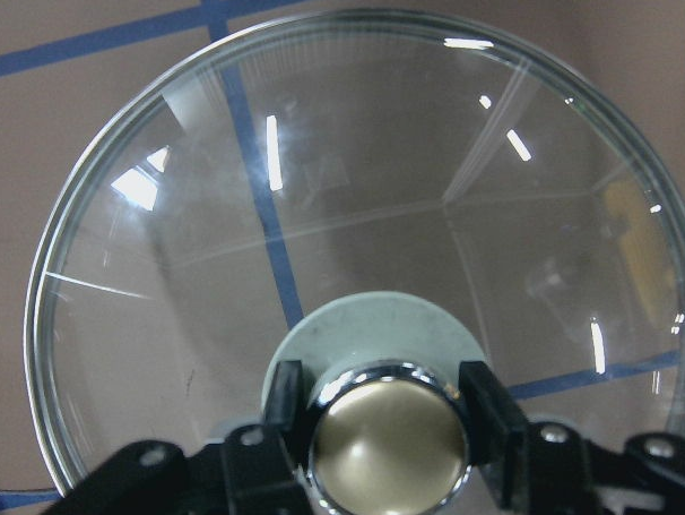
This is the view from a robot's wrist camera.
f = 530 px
Along the viewing direction, how far away is the surface at column 241, row 36 (centimeters)?
about 17.4 cm
Tell me how far it is between the surface at column 112, row 335 and the surface at column 432, row 383. (Unit: centimeters)
about 23.0 cm
Compare the depth of the surface at column 638, row 180 and the surface at column 347, row 143. Which is farther?
the surface at column 347, row 143
distance the surface at column 14, row 177 and the surface at column 241, row 36
(Unit: centimeters)
about 17.8 cm
Which lies at the greater depth: the surface at column 14, row 177 or the surface at column 145, row 479?
the surface at column 14, row 177
In three-dimensional space, how far apart are the surface at column 145, row 479 and the surface at column 638, row 180 (centimeters)?
about 18.0 cm
